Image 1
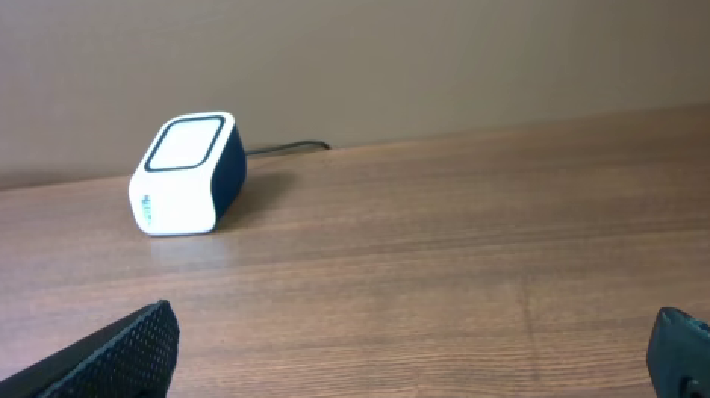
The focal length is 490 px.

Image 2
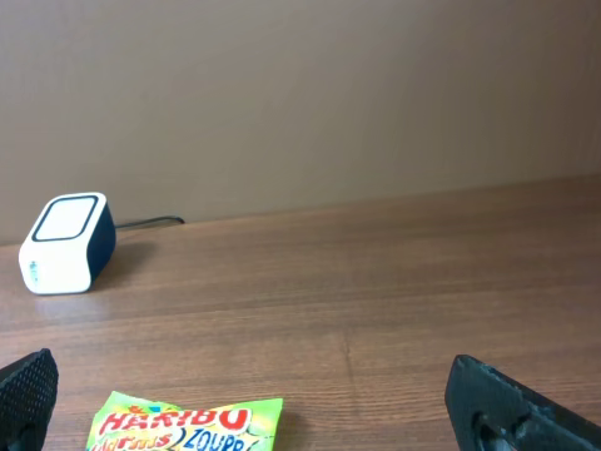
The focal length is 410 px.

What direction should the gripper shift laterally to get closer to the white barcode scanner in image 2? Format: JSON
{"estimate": "left"}
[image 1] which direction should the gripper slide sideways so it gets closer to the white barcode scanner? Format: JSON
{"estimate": "left"}
